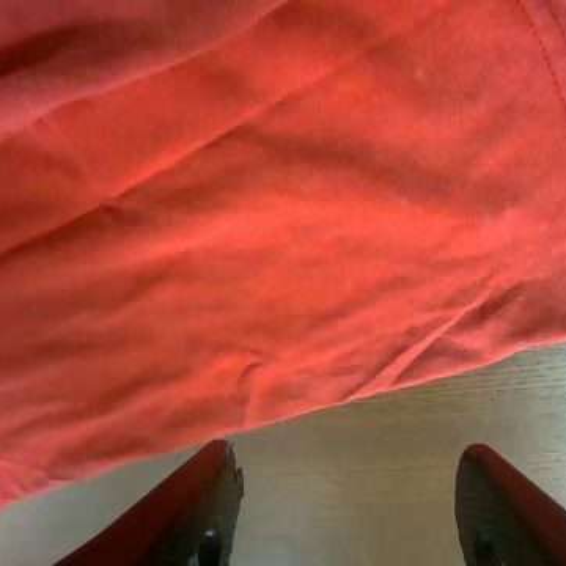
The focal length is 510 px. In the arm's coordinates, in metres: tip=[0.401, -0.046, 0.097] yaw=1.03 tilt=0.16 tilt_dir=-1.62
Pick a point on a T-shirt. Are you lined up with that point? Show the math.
T-shirt: at (230, 213)
Spot straight below the gripper: (387, 241)
Error right in the picture: about -0.059 m
Error up in the picture: about 0.007 m
Picture right, in the arm's axes = (cos(yaw), sin(yaw)) = (cos(1.03), sin(1.03)) = (0.515, 0.857)
Picture up, in the arm's axes = (-sin(yaw), cos(yaw)) = (-0.857, 0.515)
Move = error right * picture right + error up * picture up = -0.059 * (0.515, 0.857) + 0.007 * (-0.857, 0.515) = (-0.036, -0.047) m
Goal = tip + move = (0.401, -0.046) + (-0.036, -0.047) = (0.365, -0.093) m
Distance to move = sqrt((-0.036)^2 + (-0.047)^2) = 0.059 m
Lined up (within 0.02 m)? 0.059 >= 0.02, so no
